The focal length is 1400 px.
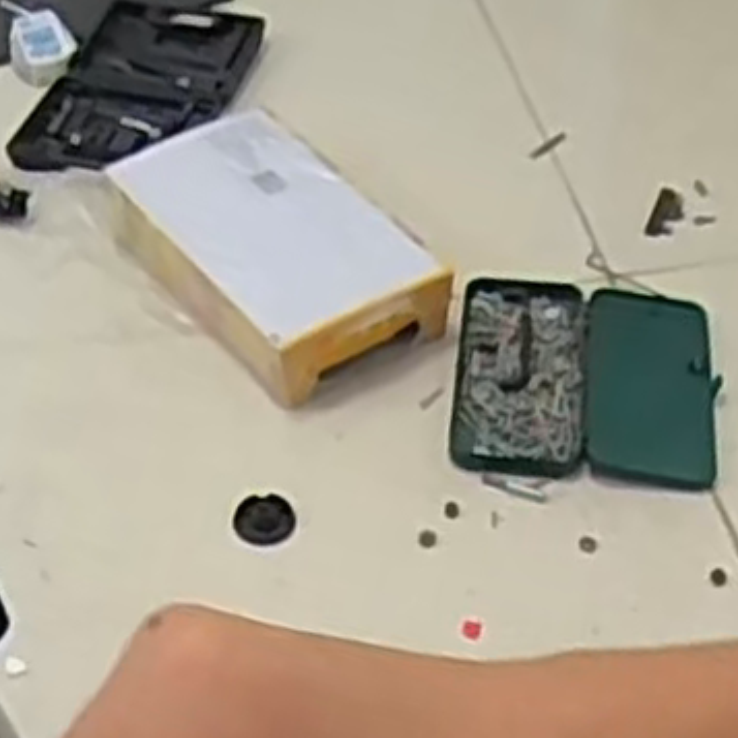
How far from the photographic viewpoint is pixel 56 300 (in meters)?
1.434

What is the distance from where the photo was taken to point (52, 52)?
1.713m

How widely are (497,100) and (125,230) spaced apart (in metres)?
0.492

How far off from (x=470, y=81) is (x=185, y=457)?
65.3cm

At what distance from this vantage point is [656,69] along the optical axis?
176.8cm

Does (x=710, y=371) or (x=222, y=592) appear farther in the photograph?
(x=710, y=371)

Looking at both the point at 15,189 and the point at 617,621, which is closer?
the point at 617,621

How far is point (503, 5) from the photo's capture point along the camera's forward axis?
1774 millimetres

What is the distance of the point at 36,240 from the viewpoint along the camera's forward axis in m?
1.497

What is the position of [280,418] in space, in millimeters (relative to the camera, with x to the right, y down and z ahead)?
(-85, 48, 1341)

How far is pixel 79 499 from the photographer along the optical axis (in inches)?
50.28

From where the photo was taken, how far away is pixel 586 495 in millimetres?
1290

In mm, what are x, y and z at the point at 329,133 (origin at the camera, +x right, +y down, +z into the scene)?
(-48, -274, 1691)

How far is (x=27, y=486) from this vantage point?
4.213 feet

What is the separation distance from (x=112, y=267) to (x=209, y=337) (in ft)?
0.447

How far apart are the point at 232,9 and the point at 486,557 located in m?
0.862

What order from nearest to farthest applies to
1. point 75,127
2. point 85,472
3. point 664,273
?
point 85,472, point 664,273, point 75,127

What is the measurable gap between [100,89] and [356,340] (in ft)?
1.815

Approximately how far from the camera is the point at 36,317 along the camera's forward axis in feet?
4.655

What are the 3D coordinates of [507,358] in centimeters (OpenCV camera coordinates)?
(13.3, -0.8, 138.5)

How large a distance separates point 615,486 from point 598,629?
0.492ft

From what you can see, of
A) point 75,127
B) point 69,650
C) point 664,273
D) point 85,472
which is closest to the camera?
point 69,650
